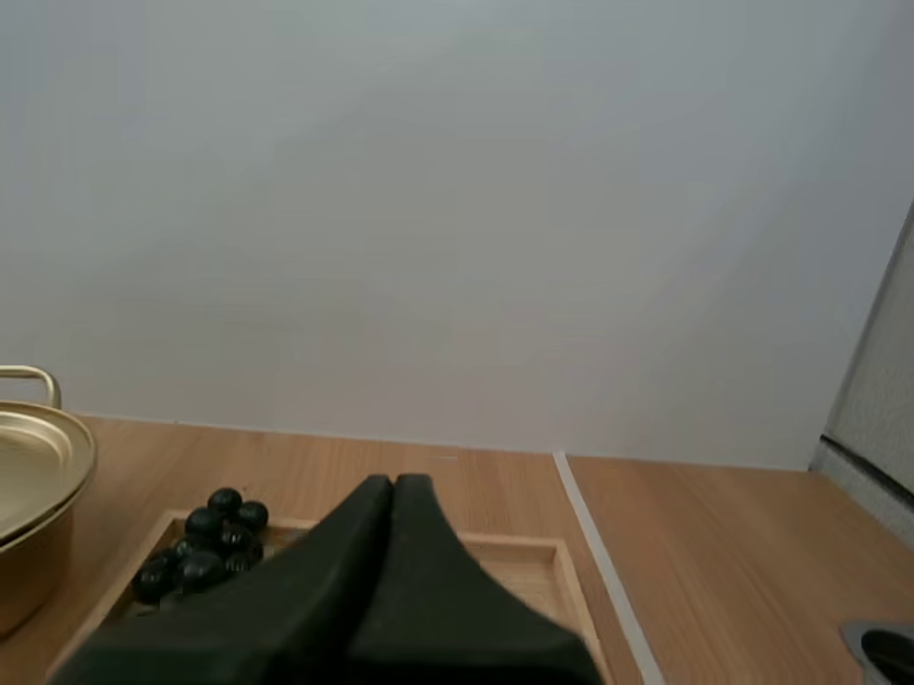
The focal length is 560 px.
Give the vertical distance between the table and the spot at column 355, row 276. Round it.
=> around 15cm
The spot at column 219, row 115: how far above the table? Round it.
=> around 26cm
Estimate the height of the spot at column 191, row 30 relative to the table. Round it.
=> around 32cm
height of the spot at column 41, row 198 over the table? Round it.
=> around 19cm
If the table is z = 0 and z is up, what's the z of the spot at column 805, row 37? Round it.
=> around 37cm
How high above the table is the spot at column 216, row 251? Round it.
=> around 16cm
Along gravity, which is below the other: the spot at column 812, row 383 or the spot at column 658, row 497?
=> the spot at column 658, row 497
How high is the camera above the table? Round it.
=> around 26cm
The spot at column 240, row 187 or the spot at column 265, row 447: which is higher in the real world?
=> the spot at column 240, row 187
